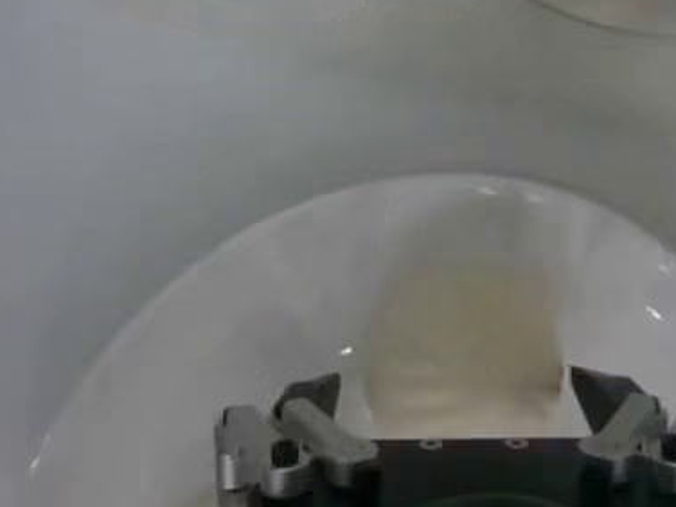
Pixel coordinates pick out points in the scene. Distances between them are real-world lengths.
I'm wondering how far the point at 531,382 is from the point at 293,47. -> 16.6cm
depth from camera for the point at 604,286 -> 23.2cm
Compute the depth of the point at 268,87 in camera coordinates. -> 23.9cm
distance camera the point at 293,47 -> 23.9cm
